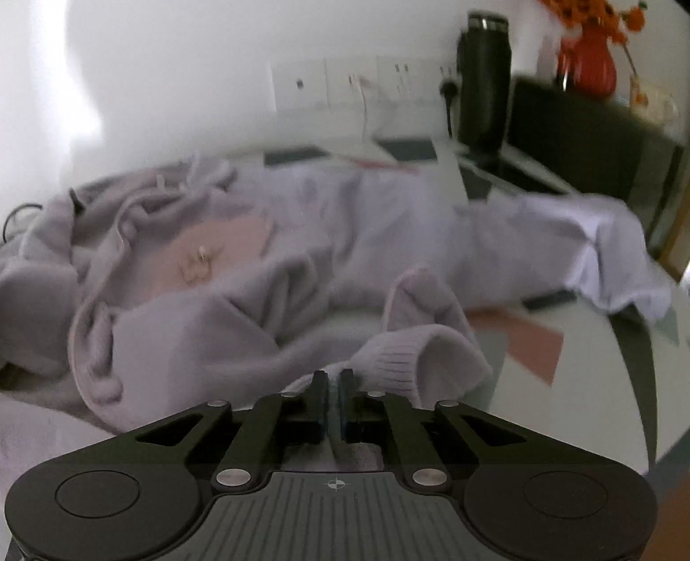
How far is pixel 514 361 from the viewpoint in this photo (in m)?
0.209

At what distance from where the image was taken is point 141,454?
0.173 ft

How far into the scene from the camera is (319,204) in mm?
308

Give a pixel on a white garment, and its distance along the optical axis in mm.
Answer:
[593, 239], 236 mm

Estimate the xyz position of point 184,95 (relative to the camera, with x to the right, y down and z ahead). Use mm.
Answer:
(-256, -303, 431)

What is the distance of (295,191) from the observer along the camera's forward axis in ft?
1.111

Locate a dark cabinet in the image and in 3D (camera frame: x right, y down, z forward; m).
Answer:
(593, 141), at (0.377, -0.214, 0.364)

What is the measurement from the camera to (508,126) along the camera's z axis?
548mm

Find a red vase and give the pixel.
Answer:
[589, 65]

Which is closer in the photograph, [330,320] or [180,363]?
[180,363]

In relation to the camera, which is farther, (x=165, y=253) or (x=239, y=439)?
(x=165, y=253)

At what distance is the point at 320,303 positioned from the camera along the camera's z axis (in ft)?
0.760

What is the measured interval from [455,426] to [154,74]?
1.931 ft

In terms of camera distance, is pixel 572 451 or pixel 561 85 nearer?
pixel 572 451

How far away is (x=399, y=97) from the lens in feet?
1.717

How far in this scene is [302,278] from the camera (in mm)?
228

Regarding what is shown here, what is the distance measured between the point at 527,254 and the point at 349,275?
0.501ft

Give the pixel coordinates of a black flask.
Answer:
(484, 79)

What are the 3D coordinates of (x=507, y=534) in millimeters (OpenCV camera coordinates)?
(26, 39, 36)

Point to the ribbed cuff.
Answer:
(419, 360)

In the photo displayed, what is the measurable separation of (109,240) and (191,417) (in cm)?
29.5

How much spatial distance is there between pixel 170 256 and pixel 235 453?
10.43 inches
